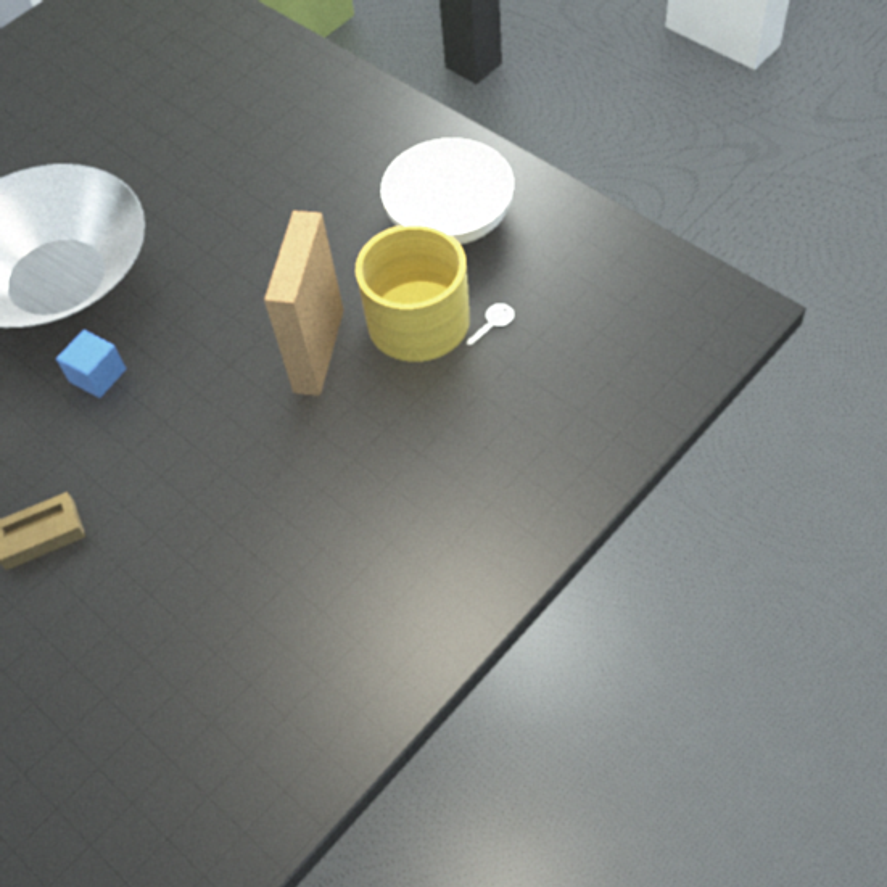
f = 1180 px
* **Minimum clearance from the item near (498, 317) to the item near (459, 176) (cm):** 7.4
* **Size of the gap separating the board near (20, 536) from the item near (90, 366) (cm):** 11.6
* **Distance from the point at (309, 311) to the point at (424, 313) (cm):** 10.5
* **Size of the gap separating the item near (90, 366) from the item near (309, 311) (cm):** 17.3
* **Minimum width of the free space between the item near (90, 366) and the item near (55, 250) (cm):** 1.8
